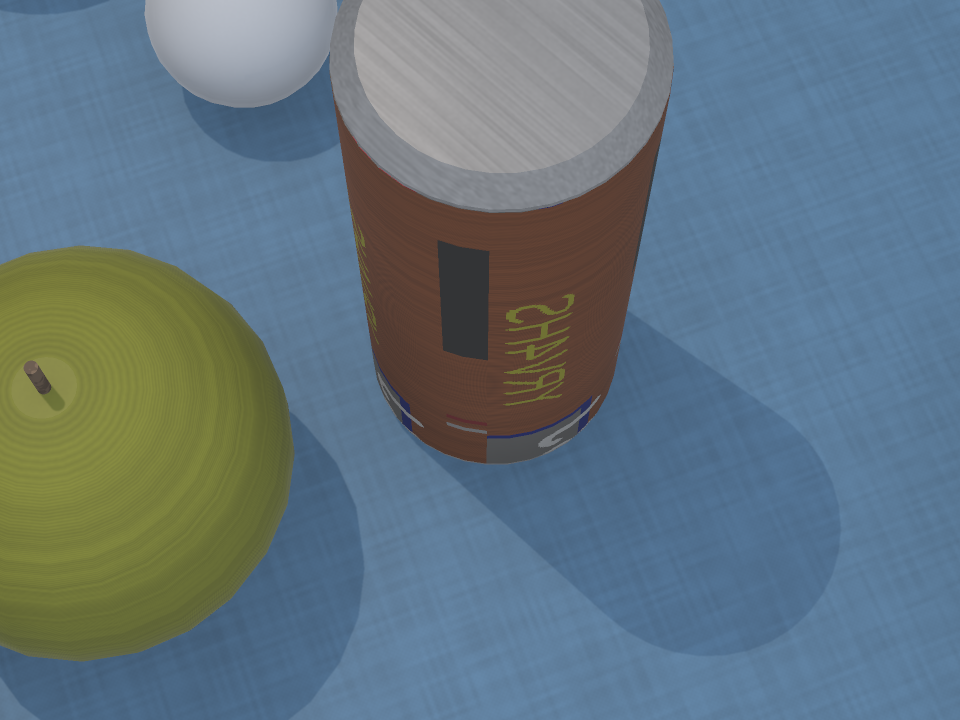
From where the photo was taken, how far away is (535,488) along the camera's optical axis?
0.39 metres

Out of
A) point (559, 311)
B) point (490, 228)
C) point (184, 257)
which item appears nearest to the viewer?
point (490, 228)

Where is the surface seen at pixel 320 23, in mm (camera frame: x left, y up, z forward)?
(35, 74, 398)

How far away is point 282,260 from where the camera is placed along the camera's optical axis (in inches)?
16.12

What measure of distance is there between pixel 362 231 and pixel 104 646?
0.09 metres

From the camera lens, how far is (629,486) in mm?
391

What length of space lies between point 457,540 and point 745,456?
65 mm

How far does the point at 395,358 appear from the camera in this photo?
353mm

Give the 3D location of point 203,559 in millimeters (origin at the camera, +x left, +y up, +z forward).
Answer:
(50, -36, 330)

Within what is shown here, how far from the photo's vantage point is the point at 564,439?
386 millimetres

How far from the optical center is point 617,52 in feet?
0.90

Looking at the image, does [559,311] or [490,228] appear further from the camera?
[559,311]

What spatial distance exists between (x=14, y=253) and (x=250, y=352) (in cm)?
9.3

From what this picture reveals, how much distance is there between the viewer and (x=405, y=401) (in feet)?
1.22

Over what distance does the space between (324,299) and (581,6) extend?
0.14m

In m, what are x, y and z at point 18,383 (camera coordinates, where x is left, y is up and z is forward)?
(0.081, -0.004, 0.320)

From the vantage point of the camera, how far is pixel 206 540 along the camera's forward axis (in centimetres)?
32.9

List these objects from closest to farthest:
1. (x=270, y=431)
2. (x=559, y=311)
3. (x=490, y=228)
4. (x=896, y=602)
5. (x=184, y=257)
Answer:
(x=490, y=228) < (x=559, y=311) < (x=270, y=431) < (x=896, y=602) < (x=184, y=257)

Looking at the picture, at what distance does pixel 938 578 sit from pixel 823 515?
2.7cm

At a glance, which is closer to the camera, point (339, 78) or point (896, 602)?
point (339, 78)

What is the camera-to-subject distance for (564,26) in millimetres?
277

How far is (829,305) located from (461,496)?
0.306 ft

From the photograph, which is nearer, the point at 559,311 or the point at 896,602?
the point at 559,311
